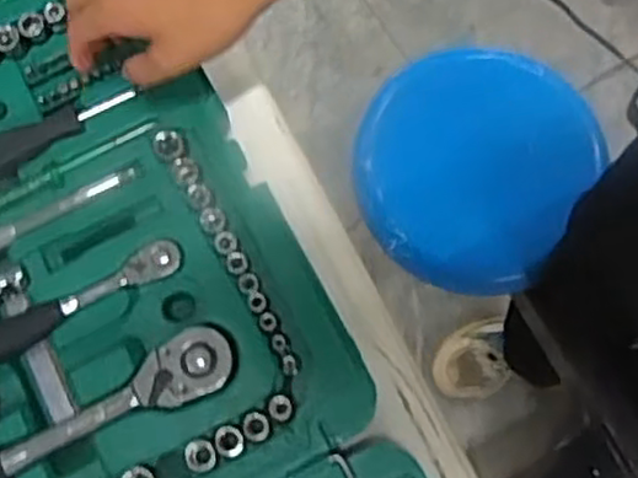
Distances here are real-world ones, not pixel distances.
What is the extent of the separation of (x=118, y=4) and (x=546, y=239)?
0.600 meters

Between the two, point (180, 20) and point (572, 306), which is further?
point (572, 306)

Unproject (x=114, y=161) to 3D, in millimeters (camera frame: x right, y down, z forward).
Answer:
(-133, -51, 518)

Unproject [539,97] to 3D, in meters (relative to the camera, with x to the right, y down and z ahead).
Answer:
(0.248, -0.162, 0.933)

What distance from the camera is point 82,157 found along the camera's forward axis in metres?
0.518

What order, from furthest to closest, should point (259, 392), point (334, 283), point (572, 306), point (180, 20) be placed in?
point (572, 306) → point (334, 283) → point (259, 392) → point (180, 20)

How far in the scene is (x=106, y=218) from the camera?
0.516 metres

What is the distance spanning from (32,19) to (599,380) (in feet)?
2.217

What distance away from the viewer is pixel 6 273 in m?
0.507

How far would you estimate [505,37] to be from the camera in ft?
4.552

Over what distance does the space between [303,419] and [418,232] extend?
17.65 inches

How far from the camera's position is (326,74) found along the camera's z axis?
136.0 cm

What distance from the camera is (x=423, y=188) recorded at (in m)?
0.908

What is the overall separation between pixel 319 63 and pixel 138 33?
0.930 metres

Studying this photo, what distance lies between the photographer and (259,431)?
0.480 meters

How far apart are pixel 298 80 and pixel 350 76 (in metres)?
0.092

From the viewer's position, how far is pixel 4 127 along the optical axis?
52.7 cm

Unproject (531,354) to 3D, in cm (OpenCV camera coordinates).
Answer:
(30.9, 16.7, 121.9)

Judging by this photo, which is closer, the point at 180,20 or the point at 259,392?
the point at 180,20

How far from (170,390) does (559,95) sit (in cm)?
63.5

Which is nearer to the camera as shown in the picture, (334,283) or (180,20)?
(180,20)

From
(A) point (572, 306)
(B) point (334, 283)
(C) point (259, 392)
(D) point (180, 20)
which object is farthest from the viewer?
(A) point (572, 306)

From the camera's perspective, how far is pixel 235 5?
42.7 cm
